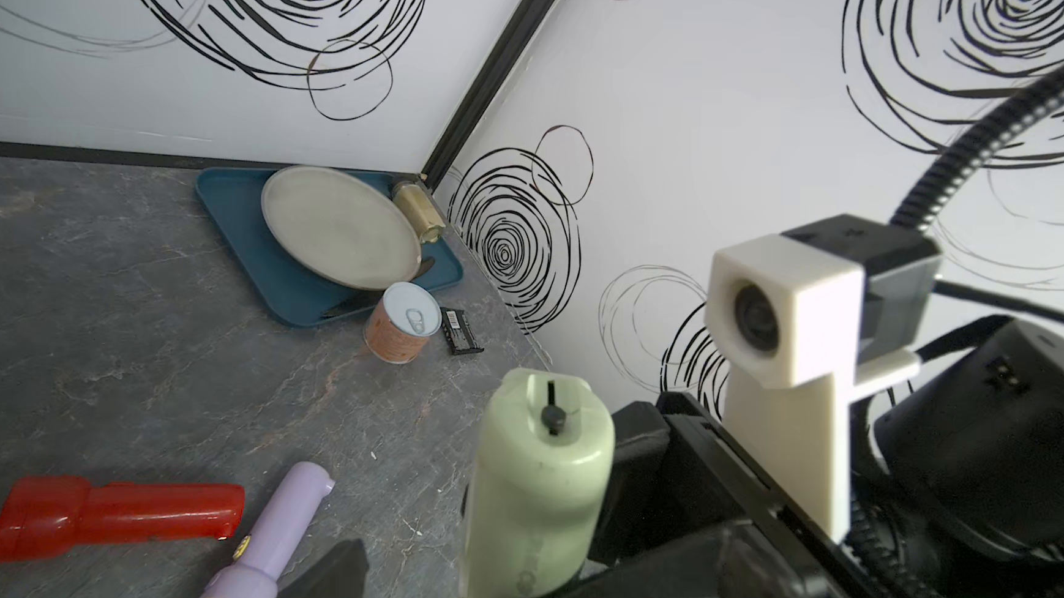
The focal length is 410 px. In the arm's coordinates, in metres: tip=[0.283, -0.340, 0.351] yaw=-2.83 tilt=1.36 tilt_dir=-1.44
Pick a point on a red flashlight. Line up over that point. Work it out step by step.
Red flashlight: pixel (57, 512)
Going straight down, the gripper lands at: (519, 565)
Offset right in the image ≈ -0.140 m
Offset up in the image ≈ 0.075 m
Image right, in the arm's axes = (cos(yaw), sin(yaw)) = (cos(-2.83), sin(-2.83)) = (-0.952, -0.307)
Image up, in the arm's axes = (-sin(yaw), cos(yaw)) = (0.307, -0.952)
Move = offset right × image right + offset up × image up = -0.140 × (-0.952, -0.307) + 0.075 × (0.307, -0.952) = (0.156, -0.028) m
New position = tip + move = (0.283, -0.340) + (0.156, -0.028) = (0.439, -0.368) m
Length of the move = √(0.156² + (-0.028)²) = 0.158 m
Lined up before moving (within 0.02 m)? 0.158 ≥ 0.02, so no
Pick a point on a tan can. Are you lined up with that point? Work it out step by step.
Tan can: pixel (404, 319)
Going straight down, the gripper lands at: (519, 565)
Offset right in the image ≈ 0.016 m (measured in the arm's xy plane; from this camera angle, the point appears left of the landing spot)
Offset up in the image ≈ 0.323 m
Image right, in the arm's axes = (cos(yaw), sin(yaw)) = (cos(-2.83), sin(-2.83)) = (-0.952, -0.307)
Image up, in the arm's axes = (-sin(yaw), cos(yaw)) = (0.307, -0.952)
Move = offset right × image right + offset up × image up = 0.016 × (-0.952, -0.307) + 0.323 × (0.307, -0.952) = (0.084, -0.312) m
New position = tip + move = (0.283, -0.340) + (0.084, -0.312) = (0.367, -0.652) m
Length of the move = √(0.084² + (-0.312)²) = 0.323 m
Lined up (within 0.02 m)? 0.323 ≥ 0.02, so no
